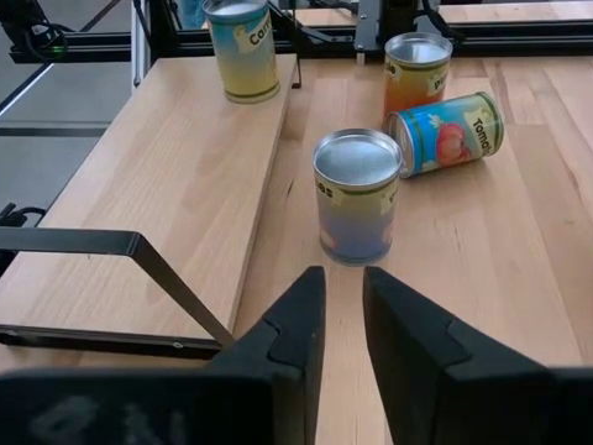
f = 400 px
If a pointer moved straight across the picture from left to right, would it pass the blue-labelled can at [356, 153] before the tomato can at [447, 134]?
Yes
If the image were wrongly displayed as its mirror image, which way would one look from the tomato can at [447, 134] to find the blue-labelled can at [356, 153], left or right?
Right
